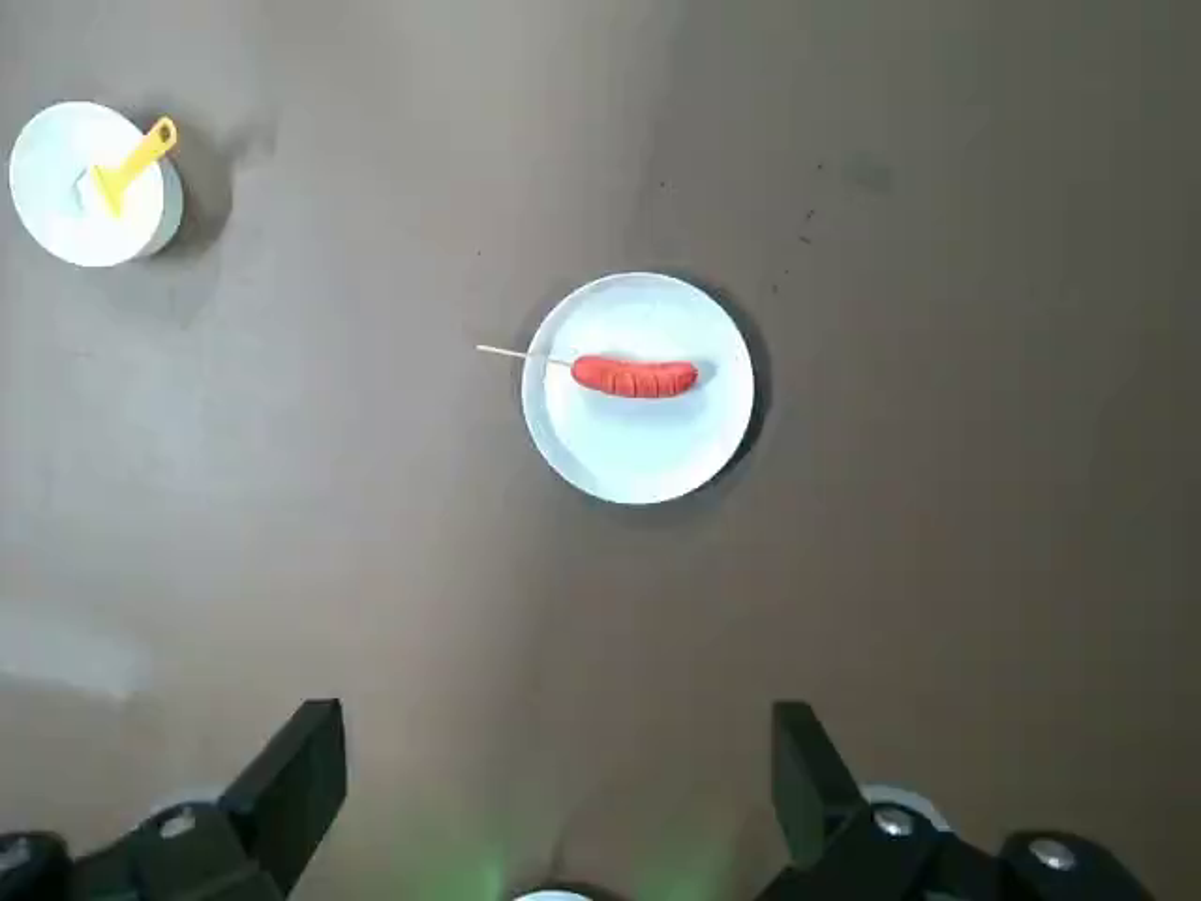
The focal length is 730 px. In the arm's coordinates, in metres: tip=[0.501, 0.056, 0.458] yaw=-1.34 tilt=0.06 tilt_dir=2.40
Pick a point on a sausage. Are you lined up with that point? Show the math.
Sausage: at (603, 374)
Where the gripper would land: (620, 439)
Offset right in the image ≈ -0.012 m
Offset up in the image ≈ 0.055 m
Image right, in the arm's axes = (cos(yaw), sin(yaw)) = (cos(-1.34), sin(-1.34)) = (0.229, -0.973)
Image up, in the arm's axes = (-sin(yaw), cos(yaw)) = (0.973, 0.229)
Move = offset right × image right + offset up × image up = -0.012 × (0.229, -0.973) + 0.055 × (0.973, 0.229) = (0.051, 0.024) m
Goal = tip + move = (0.501, 0.056) + (0.051, 0.024) = (0.552, 0.080) m
Length of the move = √(0.051² + 0.024²) = 0.056 m
Lined up (within 0.02 m)? 0.056 ≥ 0.02, so no
